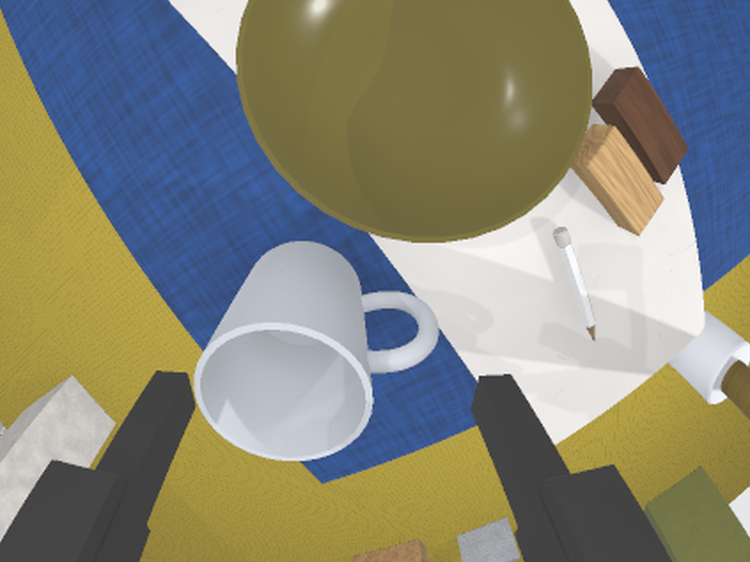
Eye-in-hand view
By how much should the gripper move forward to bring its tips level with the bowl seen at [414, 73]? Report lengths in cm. ~11 cm
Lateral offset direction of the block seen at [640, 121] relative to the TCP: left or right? Right
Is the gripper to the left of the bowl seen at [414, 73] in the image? Yes
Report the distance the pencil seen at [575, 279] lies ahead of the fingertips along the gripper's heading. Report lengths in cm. ~11 cm
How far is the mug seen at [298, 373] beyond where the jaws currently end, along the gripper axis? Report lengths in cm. ~8 cm
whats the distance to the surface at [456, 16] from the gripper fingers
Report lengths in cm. ~21 cm
